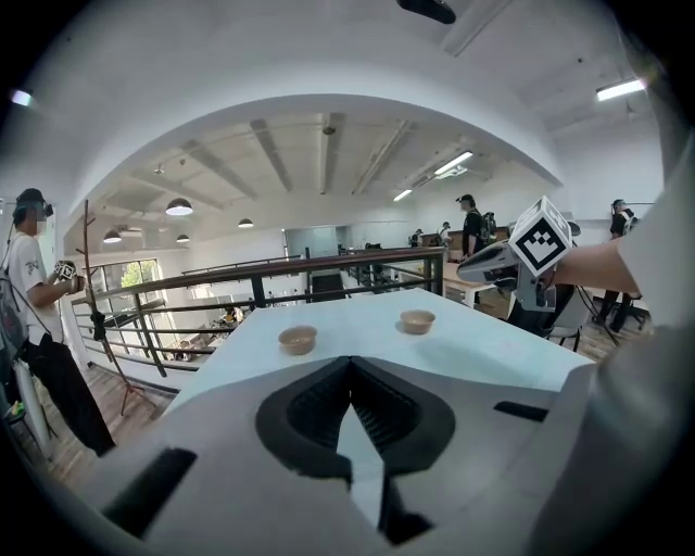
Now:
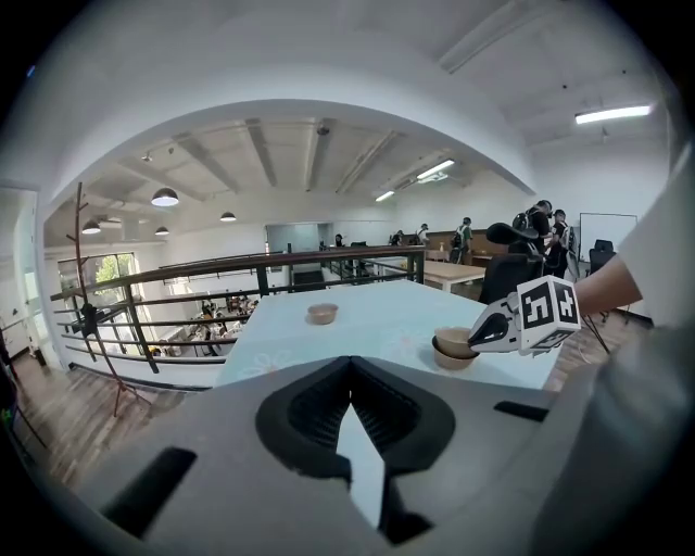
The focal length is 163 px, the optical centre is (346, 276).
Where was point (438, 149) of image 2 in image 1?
[454, 141]
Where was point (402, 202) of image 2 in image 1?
[421, 200]
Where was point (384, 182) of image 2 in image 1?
[401, 181]
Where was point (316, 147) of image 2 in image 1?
[326, 148]
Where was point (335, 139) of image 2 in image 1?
[344, 139]
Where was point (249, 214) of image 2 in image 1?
[266, 219]
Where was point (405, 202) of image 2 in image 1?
[424, 200]
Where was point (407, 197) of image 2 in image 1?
[426, 194]
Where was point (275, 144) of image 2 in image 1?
[286, 149]
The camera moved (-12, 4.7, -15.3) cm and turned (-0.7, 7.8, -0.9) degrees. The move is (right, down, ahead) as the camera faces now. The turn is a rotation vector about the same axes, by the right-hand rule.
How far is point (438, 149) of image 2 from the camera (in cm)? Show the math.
In image 1: (454, 141)
Lens distortion: too large to triangulate
Depth by eye ≈ 318.4 cm
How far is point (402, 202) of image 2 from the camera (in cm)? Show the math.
In image 1: (421, 200)
Lens distortion: too large to triangulate
Depth by eye ≈ 611.5 cm
